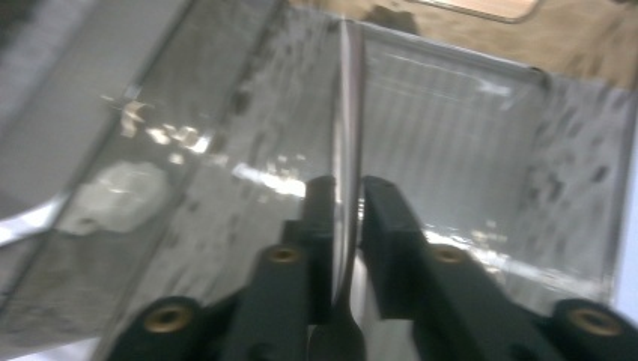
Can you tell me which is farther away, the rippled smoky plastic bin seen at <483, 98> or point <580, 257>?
the rippled smoky plastic bin seen at <483, 98>

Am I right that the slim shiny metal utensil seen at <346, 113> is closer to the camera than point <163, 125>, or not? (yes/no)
yes

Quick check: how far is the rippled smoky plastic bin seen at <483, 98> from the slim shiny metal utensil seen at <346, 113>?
approx. 16 cm

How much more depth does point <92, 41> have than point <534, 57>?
approx. 5 cm

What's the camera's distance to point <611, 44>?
approx. 15 cm

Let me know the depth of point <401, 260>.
approx. 7 cm

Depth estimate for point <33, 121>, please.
approx. 23 cm

